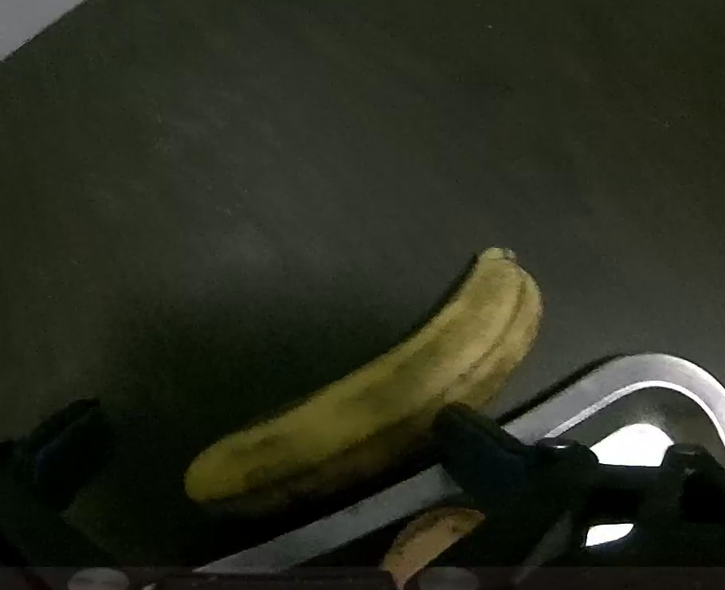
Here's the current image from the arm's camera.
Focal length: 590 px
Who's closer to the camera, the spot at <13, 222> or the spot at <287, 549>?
spot at <287, 549>
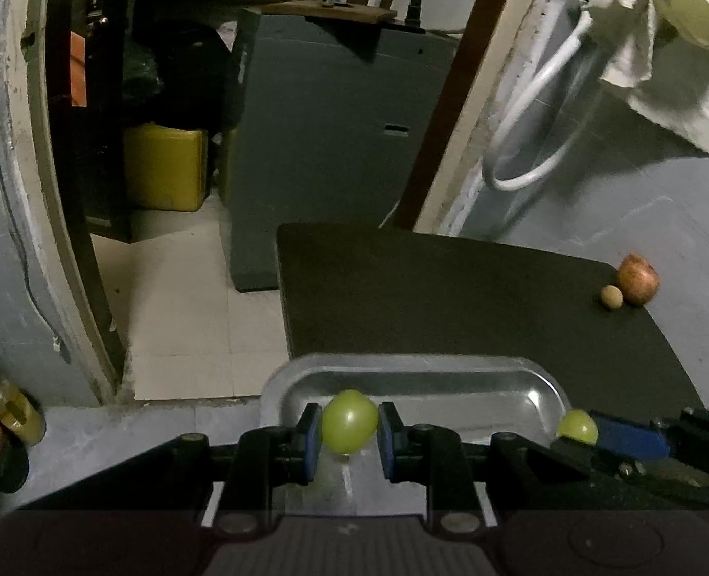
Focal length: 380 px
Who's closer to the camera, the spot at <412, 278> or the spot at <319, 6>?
spot at <412, 278>
